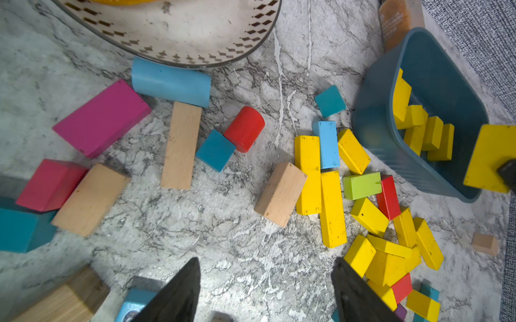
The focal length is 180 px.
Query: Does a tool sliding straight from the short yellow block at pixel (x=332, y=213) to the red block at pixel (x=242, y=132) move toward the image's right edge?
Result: No.
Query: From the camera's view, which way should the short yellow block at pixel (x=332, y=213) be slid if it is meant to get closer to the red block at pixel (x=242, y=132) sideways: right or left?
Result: Left.
